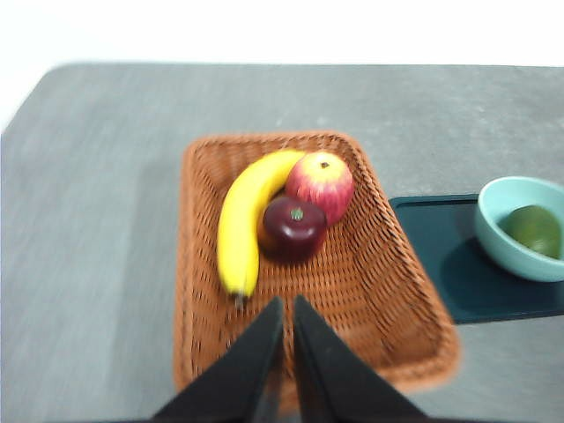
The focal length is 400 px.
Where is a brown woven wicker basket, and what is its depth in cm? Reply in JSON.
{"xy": [367, 282], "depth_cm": 36.5}
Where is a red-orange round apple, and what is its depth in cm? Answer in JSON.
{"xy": [320, 180], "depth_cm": 38.1}
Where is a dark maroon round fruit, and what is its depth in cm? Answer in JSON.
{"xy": [293, 225], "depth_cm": 34.5}
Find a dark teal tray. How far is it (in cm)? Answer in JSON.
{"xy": [477, 290], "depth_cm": 38.6}
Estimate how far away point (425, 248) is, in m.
0.423
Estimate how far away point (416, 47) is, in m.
0.738
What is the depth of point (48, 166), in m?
0.484
